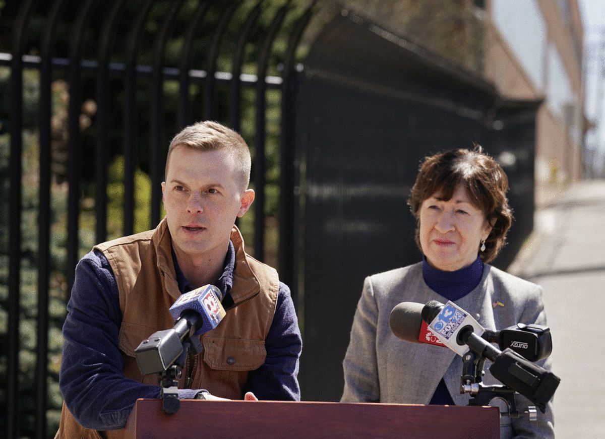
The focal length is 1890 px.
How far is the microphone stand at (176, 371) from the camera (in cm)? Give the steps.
Edge pixels: (194, 336), (164, 413)
True span parallel to the image plane ≈ 18.1 cm
Span in pixels = √((194 - 164)² + (413 - 336)²) = 83 px
Distance = focal length × true span / span in pixels = 1890 × 18.1 / 83 = 412.2 cm
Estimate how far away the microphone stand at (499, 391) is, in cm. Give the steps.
Edge pixels: (464, 355), (535, 420)
True span parallel to the image plane ≈ 22.5 cm
Span in pixels = √((535 - 464)² + (420 - 355)²) = 96 px
Distance = focal length × true span / span in pixels = 1890 × 22.5 / 96 = 443.0 cm
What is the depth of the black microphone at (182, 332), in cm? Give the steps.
Edge pixels: (217, 287), (144, 375)
True span parallel to the image plane ≈ 24.8 cm
Span in pixels = √((217 - 144)² + (375 - 287)²) = 114 px
Distance = focal length × true span / span in pixels = 1890 × 24.8 / 114 = 411.2 cm
